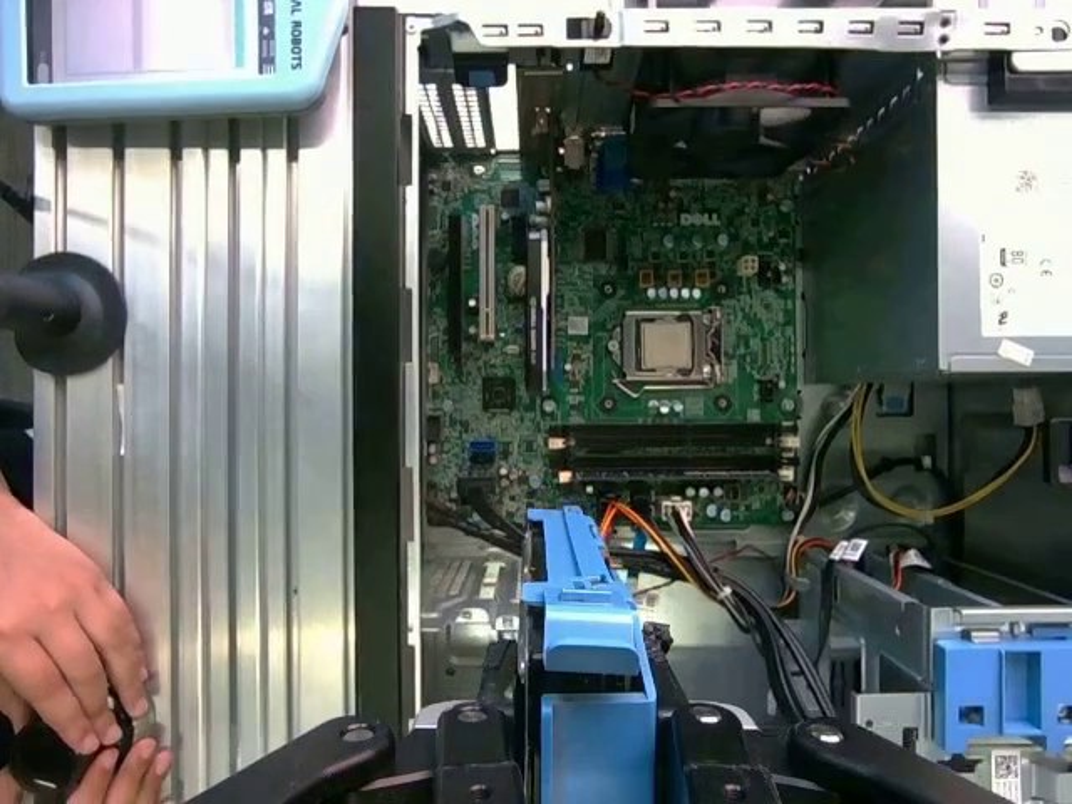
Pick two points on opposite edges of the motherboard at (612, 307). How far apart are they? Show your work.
Actual size ~ 20.4 cm
Edge pixels: (612, 181), (612, 496)
Size in pixels = 496 - 181 = 315 px
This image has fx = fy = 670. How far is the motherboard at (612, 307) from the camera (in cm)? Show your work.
Distance = focal length * actual size / size in pixels = 670 * 20.4 / 315 = 43.4 cm
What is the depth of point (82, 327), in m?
0.442
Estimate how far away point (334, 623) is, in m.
0.450
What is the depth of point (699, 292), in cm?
42.7
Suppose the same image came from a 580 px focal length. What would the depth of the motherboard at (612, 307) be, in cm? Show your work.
Distance = focal length * actual size / size in pixels = 580 * 20.4 / 315 = 37.6 cm
